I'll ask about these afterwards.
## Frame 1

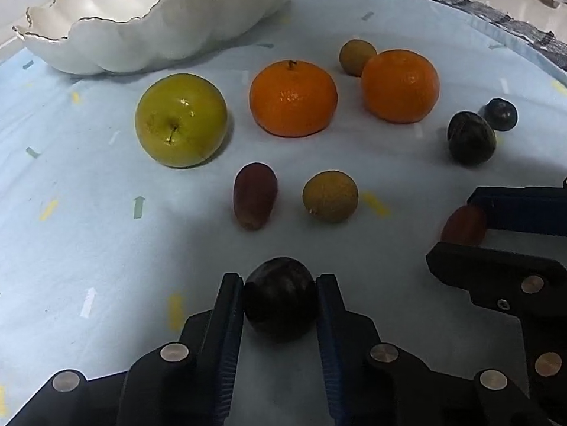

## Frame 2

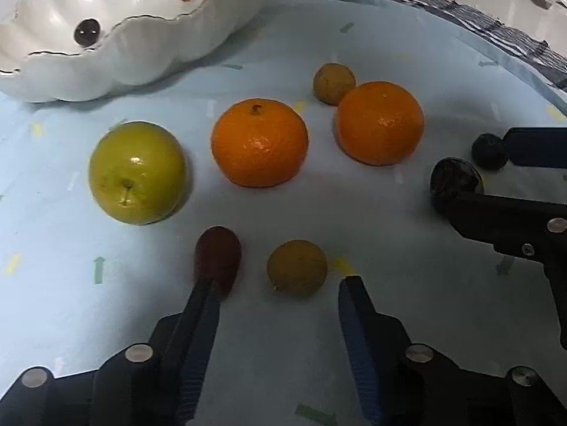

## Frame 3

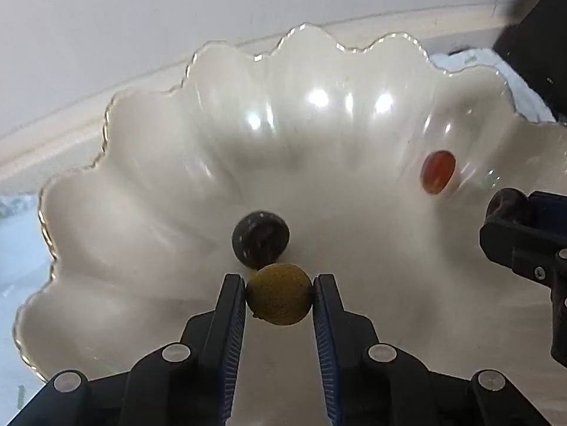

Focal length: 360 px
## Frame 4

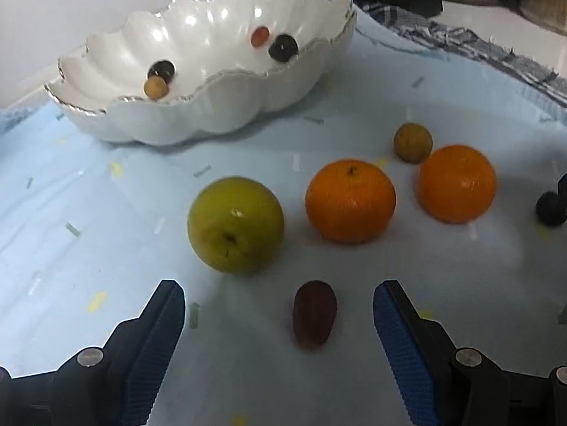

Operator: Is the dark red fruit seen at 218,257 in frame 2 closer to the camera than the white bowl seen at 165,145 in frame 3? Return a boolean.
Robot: true
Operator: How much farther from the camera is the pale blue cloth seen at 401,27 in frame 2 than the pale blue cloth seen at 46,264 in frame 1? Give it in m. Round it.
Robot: 0.11 m
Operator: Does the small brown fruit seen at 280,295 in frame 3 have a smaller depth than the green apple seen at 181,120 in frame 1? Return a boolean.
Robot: true
